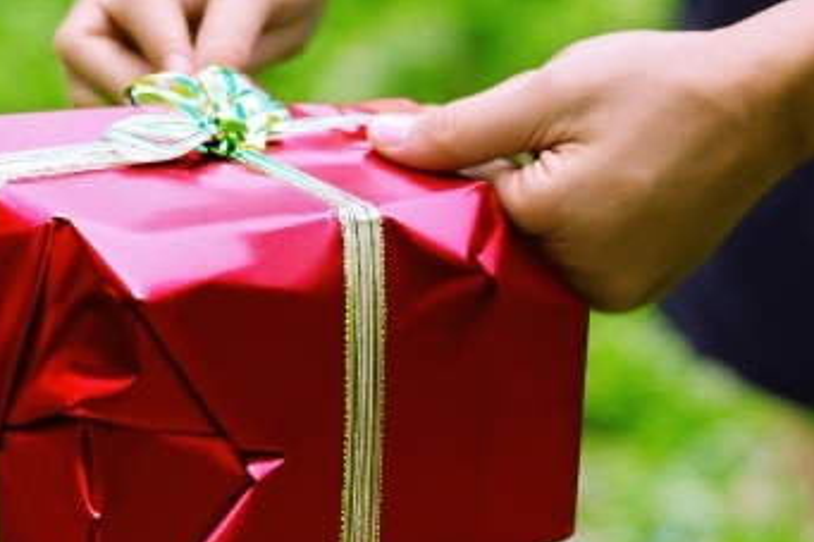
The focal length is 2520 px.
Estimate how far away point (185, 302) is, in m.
0.774
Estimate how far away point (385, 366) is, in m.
0.815
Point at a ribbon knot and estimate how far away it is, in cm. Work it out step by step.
Position in the image: (196, 115)
Edge pixels: (106, 130), (285, 106)
Apparent size = √((285 − 106)² + (130 − 106)²) = 181 px
Real size ≈ 6.2 cm
Distance from the camera = focal length × real size / apparent size = 2520 × 6.2 / 181 = 86.3 cm
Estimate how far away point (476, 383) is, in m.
0.834
